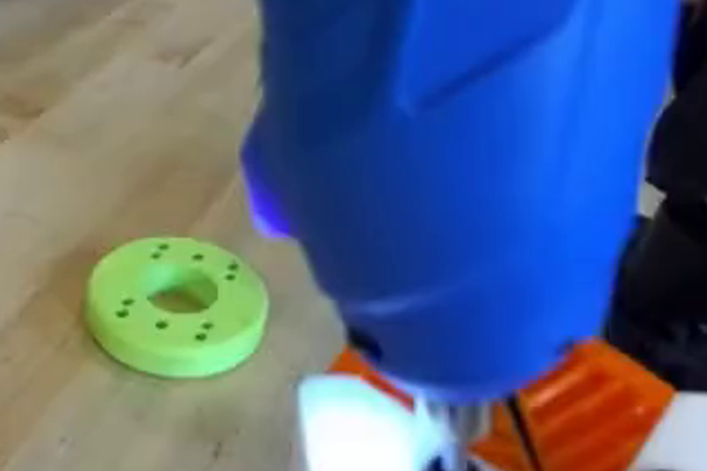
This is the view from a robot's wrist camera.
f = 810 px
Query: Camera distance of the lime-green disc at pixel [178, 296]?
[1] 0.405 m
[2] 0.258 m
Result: 1
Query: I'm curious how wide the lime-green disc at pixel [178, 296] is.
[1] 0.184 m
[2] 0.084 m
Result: 2
